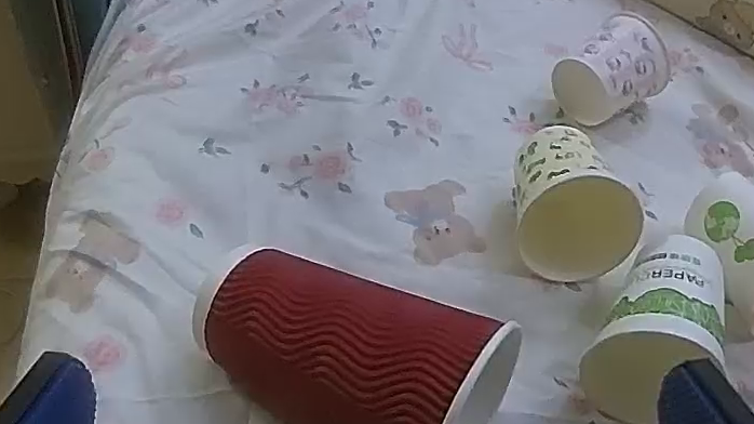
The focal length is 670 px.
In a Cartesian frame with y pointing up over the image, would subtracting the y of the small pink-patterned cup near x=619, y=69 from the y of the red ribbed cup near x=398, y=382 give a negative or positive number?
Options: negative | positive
negative
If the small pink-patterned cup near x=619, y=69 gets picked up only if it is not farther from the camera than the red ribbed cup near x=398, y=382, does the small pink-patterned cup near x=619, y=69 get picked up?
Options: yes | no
no
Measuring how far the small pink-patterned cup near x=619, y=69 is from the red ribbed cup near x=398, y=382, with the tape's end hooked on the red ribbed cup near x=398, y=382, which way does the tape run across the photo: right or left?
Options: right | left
right
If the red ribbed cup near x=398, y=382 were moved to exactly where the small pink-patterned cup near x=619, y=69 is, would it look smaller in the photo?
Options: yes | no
yes
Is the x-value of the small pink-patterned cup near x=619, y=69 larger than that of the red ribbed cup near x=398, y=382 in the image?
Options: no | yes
yes
